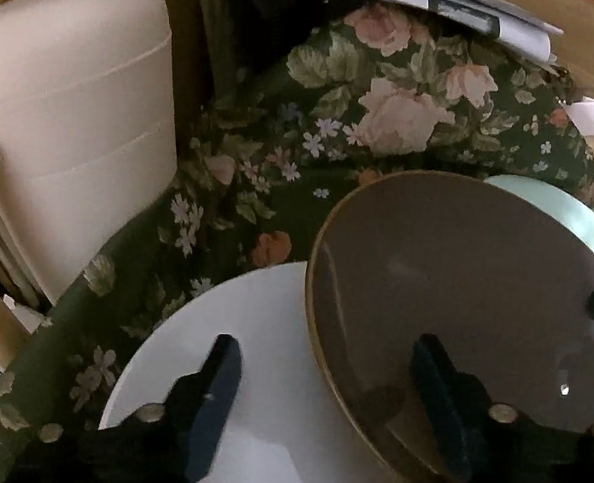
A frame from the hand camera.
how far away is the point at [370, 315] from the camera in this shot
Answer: Close to 5.1 inches.
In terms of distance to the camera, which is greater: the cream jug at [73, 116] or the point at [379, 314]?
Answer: It would be the point at [379, 314].
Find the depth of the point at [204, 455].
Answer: Approximately 3.0 inches.
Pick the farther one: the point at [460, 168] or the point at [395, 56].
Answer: The point at [460, 168] is deeper.
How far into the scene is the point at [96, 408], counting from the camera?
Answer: 4.4 inches or so.
